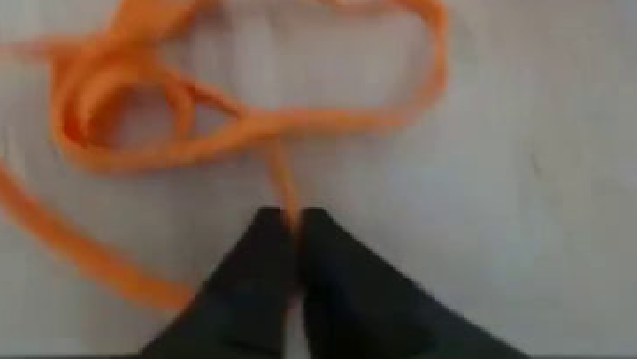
need distance the surface at (579, 349) to the surface at (498, 105)
[inches] No need to be exact. Leave out the unit. -> 2
Is the surface at (338, 266) more in the foreground than the surface at (632, 32)? -> Yes.
Work out how far the surface at (498, 105) is from the camera's viewpoint. [inches] No need to be exact. Leave out the unit. -> 5
Estimate the camera's range to the surface at (179, 303). [inches] No need to be exact. Leave out the unit. -> 4
